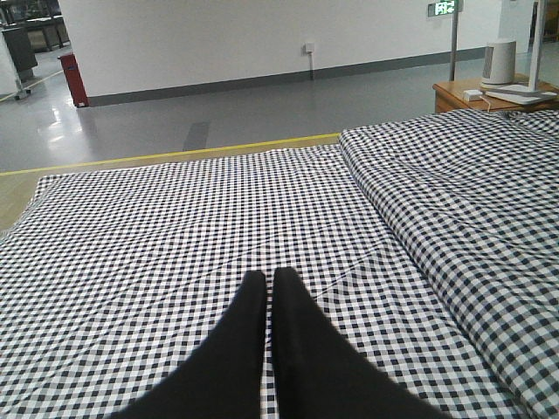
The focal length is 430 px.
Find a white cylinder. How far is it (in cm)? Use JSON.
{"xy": [500, 51], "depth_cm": 178.9}
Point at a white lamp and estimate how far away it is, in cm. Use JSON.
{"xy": [517, 93], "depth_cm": 169.6}
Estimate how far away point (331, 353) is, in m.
0.077
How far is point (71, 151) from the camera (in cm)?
359.4
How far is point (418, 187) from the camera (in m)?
0.983
